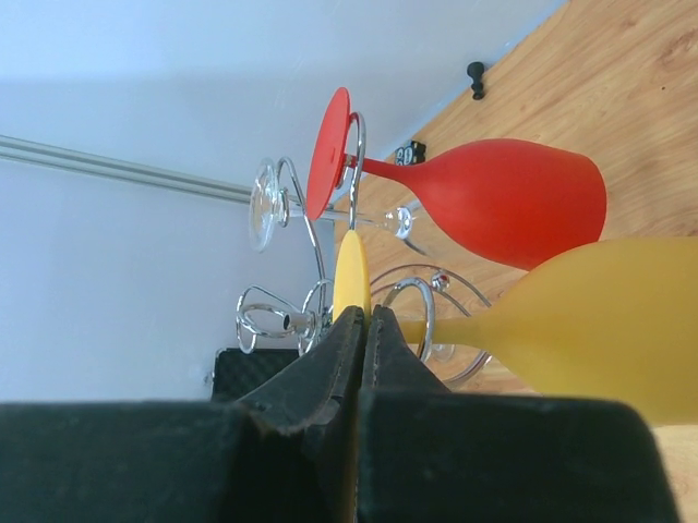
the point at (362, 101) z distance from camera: 76 centimeters.
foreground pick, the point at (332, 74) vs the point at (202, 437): The point at (202, 437).
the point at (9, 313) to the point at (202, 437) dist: 96 centimeters.
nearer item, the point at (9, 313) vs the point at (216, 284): The point at (9, 313).
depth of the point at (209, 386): 93 centimeters.
